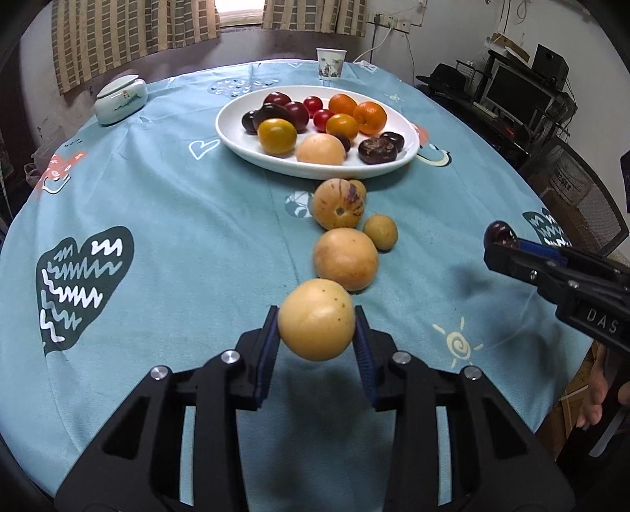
### Suppose someone stood far beyond both objects, looking straight back toward the camera. Which would be nearer to them, the paper cup or the small tan longan-like fruit at (380, 231)?
The paper cup

### Plotting raw top-origin pixel (x, y) centers on a standard y-up chart, which point sits nearer the chart's bottom, the paper cup or the larger golden-tan round fruit at (345, 259)?
The paper cup

### Is it correct to say that the paper cup sits nearer to the camera than the small tan longan-like fruit at (380, 231)?
No

### In standard image coordinates, where y grows downward, which of the small tan longan-like fruit at (380, 231) or the paper cup has the larger y value?
The small tan longan-like fruit

### If the pale yellow round fruit at (316, 320) were picked up and set down right beside the larger golden-tan round fruit at (345, 259), would it have moved mostly away from the camera or toward the camera?
Away from the camera

